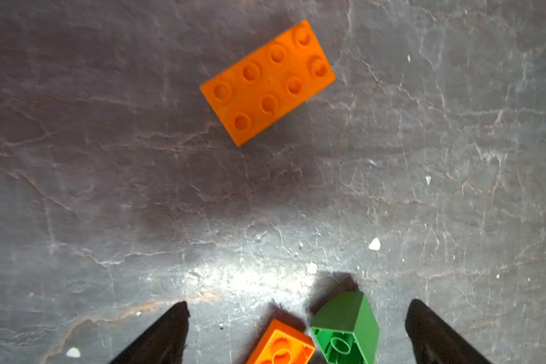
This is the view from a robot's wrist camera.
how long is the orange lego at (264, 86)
~63 millimeters
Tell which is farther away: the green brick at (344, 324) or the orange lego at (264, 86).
The green brick
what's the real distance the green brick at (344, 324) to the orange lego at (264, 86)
~136 millimeters
